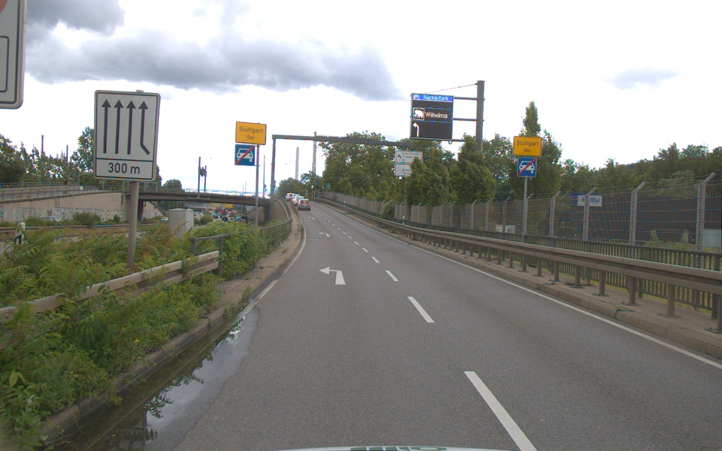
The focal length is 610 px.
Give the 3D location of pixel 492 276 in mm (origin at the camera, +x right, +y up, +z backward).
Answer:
(3567, -1484, -17248)

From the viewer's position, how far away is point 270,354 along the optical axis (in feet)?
23.1

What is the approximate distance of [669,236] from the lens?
38.5ft

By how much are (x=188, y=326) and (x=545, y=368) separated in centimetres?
420

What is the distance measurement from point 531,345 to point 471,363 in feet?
4.57

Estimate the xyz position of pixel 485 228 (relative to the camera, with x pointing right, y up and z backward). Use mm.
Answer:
(5058, -275, -25920)

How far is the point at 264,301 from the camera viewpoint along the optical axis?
11.5 meters

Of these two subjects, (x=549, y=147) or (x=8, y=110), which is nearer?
(x=8, y=110)

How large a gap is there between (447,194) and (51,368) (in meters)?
34.2

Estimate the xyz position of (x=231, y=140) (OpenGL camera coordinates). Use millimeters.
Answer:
(-3985, 2278, -17867)

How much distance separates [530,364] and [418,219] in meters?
36.2

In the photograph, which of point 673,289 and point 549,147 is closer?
point 673,289

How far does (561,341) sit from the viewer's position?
8145mm

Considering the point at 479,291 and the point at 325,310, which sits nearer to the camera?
the point at 325,310

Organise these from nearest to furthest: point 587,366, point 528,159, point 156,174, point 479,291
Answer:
point 587,366 → point 156,174 → point 479,291 → point 528,159

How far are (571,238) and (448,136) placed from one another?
18.0 meters

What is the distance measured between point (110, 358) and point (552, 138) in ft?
63.0

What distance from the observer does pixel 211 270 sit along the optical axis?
10.8 metres

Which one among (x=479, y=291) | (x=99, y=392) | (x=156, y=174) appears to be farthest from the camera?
(x=479, y=291)

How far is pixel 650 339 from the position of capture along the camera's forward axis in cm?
843

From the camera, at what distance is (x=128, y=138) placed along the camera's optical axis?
454 inches

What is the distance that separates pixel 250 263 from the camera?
16.5 metres

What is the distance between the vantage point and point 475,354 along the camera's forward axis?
728 centimetres
